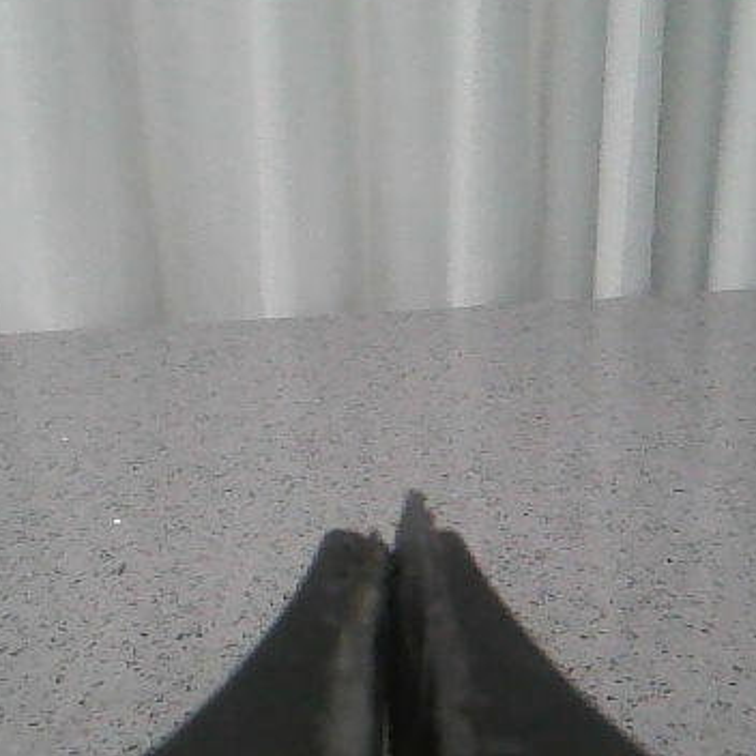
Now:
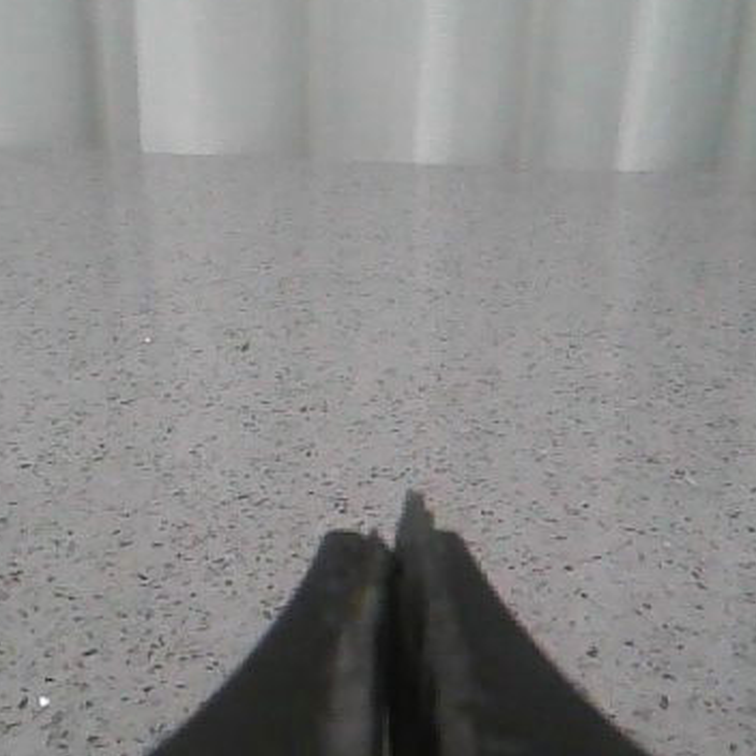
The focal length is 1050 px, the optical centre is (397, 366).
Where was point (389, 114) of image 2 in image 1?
[237, 277]
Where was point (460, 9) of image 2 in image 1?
[293, 182]
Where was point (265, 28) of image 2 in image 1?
[111, 210]
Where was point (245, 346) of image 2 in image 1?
[120, 567]
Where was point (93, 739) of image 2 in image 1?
out of view
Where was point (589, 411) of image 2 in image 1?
hidden
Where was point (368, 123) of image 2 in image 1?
[218, 285]
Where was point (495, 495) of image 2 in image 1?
hidden
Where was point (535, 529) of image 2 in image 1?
hidden
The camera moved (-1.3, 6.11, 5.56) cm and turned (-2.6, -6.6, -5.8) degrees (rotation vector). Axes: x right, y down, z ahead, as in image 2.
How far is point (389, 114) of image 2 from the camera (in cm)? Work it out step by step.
Same point in image 1: (237, 277)
Lens distortion: small
Corrected for the turn = (237, 277) rotated by (2.6, 6.6, 5.8) degrees = (371, 220)
Parallax in y = 220 − 114 = 106 px
Pixels from centre = 220 − 366 = -146 px
Depth = (focal length × move down − pixels from centre × move ahead) ÷ parallax = (1050 × 6.11 − (-146) × 5.56) ÷ 106 = (6415.5 − (-811.76)) ÷ 106 = 7227.26 ÷ 106 = 68.2 cm
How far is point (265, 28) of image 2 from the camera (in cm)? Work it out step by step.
Same point in image 1: (111, 210)
Lens distortion: small
Corrected for the turn = (111, 210) rotated by (2.6, 6.6, 5.8) degrees = (255, 143)
Parallax in y = 143 − 28 = 115 px
Pixels from centre = 143 − 366 = -223 px
Depth = (focal length × move down − pixels from centre × move ahead) ÷ parallax = (1050 × 6.11 − (-223) × 5.56) ÷ 115 = (6415.5 − (-1239.88)) ÷ 115 = 7655.38 ÷ 115 = 66.6 cm
